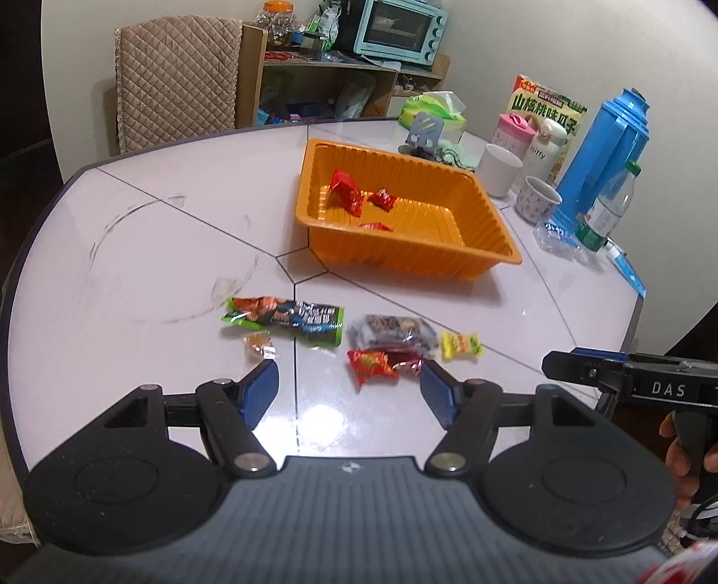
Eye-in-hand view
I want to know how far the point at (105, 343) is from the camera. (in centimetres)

It's about 26 centimetres away.

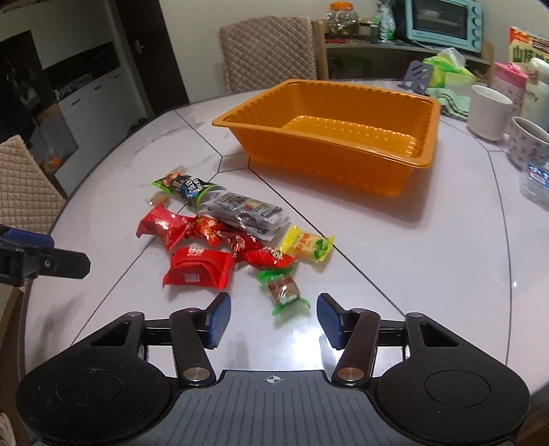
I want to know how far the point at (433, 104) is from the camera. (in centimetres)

It's about 31 centimetres away.

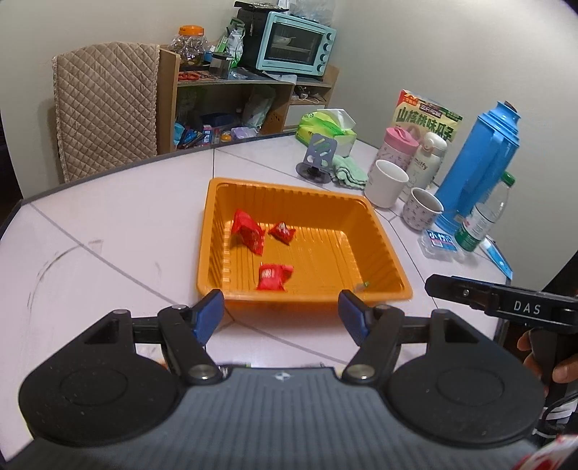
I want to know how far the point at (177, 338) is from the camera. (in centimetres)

It's about 7 centimetres away.

